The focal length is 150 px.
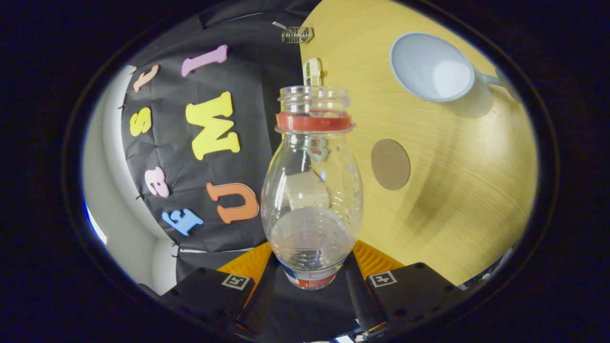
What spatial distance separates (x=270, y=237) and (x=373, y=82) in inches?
11.98

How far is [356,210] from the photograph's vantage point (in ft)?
0.268

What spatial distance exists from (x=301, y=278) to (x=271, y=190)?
0.304ft

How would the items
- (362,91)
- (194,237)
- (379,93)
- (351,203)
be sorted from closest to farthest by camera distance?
(351,203), (379,93), (362,91), (194,237)

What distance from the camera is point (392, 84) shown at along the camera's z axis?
0.177m

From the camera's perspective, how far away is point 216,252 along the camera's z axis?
826mm

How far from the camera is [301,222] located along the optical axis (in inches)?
2.98

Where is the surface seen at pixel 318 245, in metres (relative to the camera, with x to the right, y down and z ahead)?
(0.005, 0.048, 0.080)

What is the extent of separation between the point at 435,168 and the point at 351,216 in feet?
0.531

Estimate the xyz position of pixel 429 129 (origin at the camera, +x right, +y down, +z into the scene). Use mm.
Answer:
(159, -67, 148)

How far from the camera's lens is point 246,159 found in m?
0.720

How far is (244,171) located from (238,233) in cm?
48.3

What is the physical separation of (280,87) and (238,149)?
0.413 m

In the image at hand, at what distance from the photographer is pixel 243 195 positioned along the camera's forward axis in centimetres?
78.1

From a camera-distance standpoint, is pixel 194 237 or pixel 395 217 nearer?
pixel 395 217

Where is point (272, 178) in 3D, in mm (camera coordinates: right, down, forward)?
(-19, 3, 77)

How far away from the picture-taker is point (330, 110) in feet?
0.199

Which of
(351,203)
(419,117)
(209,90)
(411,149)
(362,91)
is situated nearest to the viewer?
(351,203)

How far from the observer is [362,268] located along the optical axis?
0.078 m

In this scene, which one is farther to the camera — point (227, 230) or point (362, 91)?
point (227, 230)

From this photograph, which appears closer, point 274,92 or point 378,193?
point 378,193

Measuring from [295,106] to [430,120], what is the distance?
0.190 m

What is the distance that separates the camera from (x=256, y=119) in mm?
660
